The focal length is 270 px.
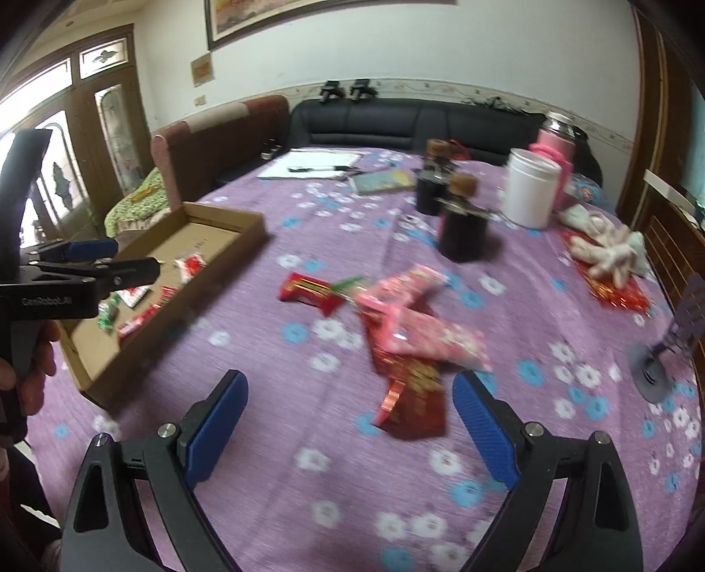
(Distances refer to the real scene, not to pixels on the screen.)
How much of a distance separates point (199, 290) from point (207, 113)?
1429 millimetres

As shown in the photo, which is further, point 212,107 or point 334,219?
point 212,107

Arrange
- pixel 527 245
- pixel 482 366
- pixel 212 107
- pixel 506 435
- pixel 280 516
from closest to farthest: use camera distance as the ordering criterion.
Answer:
pixel 506 435
pixel 280 516
pixel 482 366
pixel 527 245
pixel 212 107

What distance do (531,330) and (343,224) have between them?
0.871ft

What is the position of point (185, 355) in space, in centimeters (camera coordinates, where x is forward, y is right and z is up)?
(21.8, -15.7, -5.7)

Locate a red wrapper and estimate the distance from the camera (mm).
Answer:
(309, 288), 250 mm

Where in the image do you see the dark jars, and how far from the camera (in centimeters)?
(463, 229), 26.5 centimeters

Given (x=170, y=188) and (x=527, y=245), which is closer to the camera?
(x=527, y=245)

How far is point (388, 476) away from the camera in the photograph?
0.146 m

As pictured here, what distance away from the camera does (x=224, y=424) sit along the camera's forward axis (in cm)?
8.3

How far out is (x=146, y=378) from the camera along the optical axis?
0.198 meters

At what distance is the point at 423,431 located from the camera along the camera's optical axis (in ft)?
0.528

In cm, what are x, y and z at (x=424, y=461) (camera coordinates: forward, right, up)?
(15.0, 4.8, -11.0)

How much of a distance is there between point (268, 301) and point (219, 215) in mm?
200

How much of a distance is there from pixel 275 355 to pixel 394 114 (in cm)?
143.3

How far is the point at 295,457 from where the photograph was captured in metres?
0.157

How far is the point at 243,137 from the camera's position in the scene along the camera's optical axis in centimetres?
131.9

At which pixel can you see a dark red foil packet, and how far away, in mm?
(412, 405), 162 mm

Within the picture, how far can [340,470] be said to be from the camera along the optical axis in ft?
0.494

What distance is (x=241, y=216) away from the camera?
0.343m
